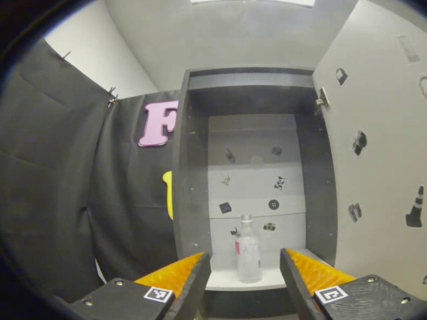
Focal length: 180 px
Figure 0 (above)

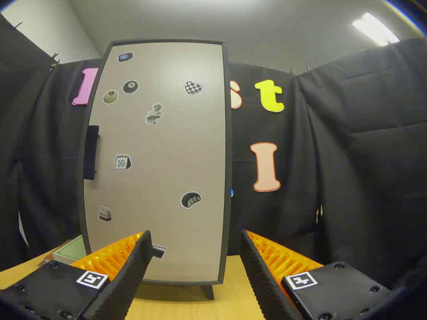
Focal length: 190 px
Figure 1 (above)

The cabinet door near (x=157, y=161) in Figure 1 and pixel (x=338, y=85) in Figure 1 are 1068 mm apart.
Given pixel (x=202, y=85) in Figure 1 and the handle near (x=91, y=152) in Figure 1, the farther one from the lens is pixel (x=202, y=85) in Figure 1.
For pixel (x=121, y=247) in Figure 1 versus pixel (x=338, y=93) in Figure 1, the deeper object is pixel (x=338, y=93) in Figure 1.
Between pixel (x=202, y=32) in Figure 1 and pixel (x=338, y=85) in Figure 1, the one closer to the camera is pixel (x=338, y=85) in Figure 1.
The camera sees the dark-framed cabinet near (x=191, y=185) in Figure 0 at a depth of 464 mm.
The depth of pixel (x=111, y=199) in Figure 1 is 376 mm.
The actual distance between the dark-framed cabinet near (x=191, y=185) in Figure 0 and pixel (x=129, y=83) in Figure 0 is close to 2269 mm.
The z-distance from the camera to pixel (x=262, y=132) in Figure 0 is 692 mm.
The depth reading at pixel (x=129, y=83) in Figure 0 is 1971 mm.
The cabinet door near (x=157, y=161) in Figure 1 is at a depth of 400 mm.
